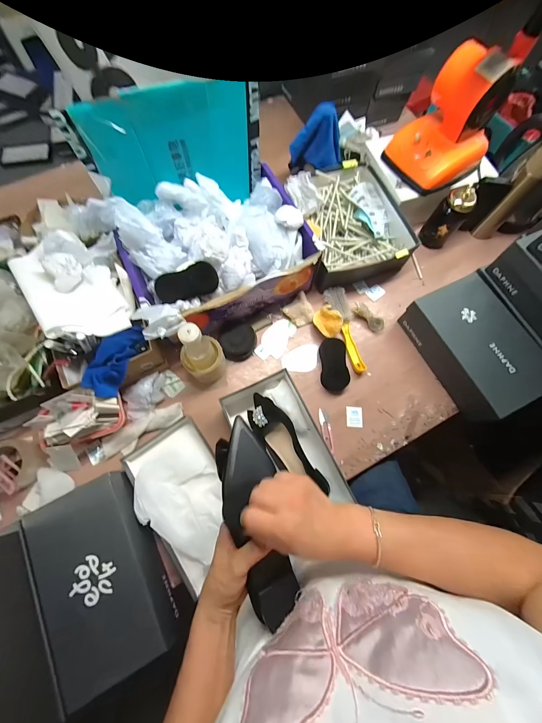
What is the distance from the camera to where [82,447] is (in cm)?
59.9

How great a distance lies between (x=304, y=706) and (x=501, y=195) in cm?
100.3

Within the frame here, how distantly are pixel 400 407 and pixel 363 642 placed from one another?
503mm

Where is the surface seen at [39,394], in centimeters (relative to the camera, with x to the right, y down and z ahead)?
(-45.9, 6.5, 54.0)

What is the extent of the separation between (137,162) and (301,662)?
30.03 inches

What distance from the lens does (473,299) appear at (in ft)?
1.999

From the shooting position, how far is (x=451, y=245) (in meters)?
0.788

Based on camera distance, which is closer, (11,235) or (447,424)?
(11,235)

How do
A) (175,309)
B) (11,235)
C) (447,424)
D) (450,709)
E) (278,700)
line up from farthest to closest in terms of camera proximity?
(447,424), (11,235), (175,309), (278,700), (450,709)

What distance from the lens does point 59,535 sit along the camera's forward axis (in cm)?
47.6

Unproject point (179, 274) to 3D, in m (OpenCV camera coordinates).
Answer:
(-0.188, -0.178, 0.558)

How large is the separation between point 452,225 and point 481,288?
19.5cm

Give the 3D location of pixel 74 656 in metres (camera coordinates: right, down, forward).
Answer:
(-0.304, 0.456, 0.422)

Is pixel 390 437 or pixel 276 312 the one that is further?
pixel 276 312

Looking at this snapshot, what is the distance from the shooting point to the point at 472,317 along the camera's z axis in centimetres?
60.4

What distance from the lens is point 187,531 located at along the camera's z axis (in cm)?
54.4

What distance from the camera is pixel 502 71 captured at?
53.0 centimetres

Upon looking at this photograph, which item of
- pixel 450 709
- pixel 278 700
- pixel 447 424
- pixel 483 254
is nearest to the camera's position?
pixel 450 709

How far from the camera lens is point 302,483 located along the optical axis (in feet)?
1.037

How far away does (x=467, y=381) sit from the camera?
1.914 ft

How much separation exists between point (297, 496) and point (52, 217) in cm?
82.0

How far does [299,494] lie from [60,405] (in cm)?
51.1

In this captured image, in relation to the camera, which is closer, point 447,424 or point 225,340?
point 225,340
